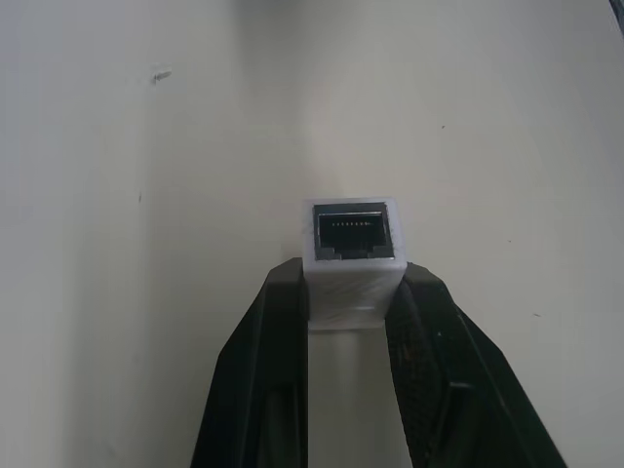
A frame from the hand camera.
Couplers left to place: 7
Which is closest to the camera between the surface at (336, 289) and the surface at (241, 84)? surface at (336, 289)
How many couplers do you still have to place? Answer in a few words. 7 couplers
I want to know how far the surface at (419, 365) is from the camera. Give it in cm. 6.8
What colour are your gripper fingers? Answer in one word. Black
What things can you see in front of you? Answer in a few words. A network coupler, two gripper fingers and a pale surface.
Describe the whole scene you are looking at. Two dark gripper fingers reach in from the bottom of the view, with a small white block between their tips. The block has a dark rectangular socket with a row of thin contacts, like a network port. Behind it is a plain, pale surface with a few small marks and soft shadows.
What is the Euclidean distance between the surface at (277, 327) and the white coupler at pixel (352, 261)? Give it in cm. 2.0
